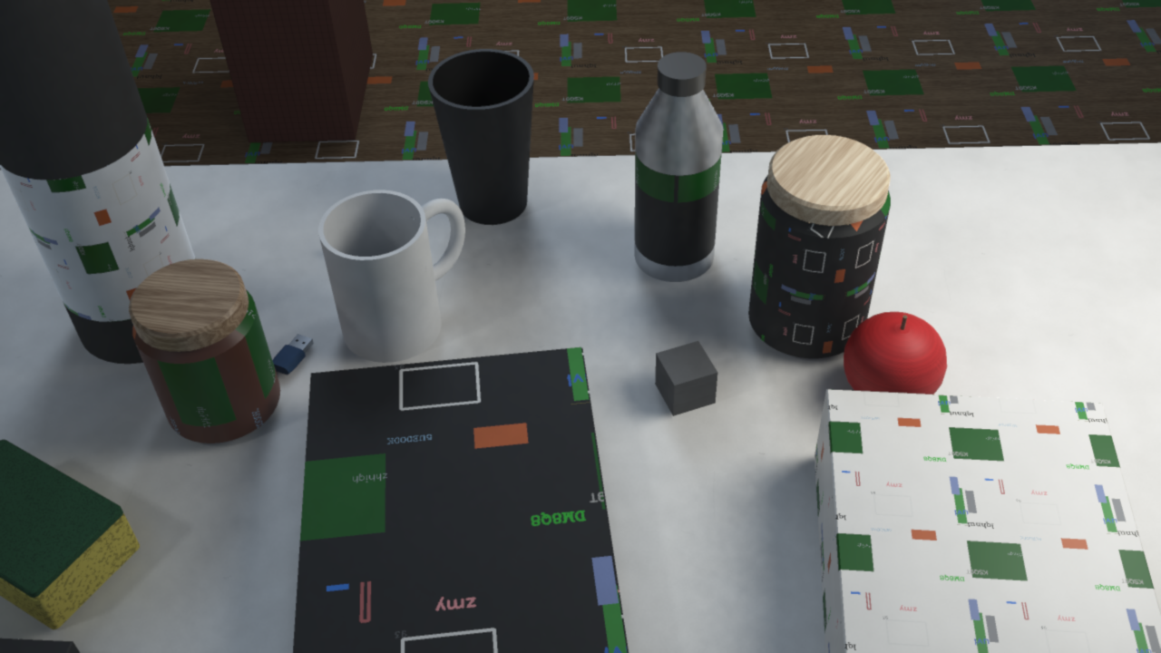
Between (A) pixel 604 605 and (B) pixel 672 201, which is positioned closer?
(A) pixel 604 605

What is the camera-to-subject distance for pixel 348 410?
2.381 ft

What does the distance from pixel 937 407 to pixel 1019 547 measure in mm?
96

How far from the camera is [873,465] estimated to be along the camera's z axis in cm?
65.0

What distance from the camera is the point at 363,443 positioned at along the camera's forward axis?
70.7 cm

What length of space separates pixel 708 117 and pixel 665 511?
249 mm

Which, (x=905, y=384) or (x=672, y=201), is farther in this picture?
(x=672, y=201)

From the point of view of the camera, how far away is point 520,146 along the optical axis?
2.777 ft

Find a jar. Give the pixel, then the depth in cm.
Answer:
[817, 244], 71.3 cm

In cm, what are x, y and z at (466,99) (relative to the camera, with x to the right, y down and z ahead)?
(-8.2, -16.4, 87.3)

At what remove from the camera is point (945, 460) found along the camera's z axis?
2.138ft

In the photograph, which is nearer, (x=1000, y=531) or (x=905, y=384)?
(x=1000, y=531)

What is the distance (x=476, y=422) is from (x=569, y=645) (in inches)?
6.21

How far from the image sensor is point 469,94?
0.872 metres

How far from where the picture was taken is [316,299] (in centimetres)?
84.1

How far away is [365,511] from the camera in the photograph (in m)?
0.673

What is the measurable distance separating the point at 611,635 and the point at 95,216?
1.271 ft

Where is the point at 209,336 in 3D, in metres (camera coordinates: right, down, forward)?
(-0.211, 0.006, 0.690)

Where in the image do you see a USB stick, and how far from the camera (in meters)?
(292,354), 0.794 meters
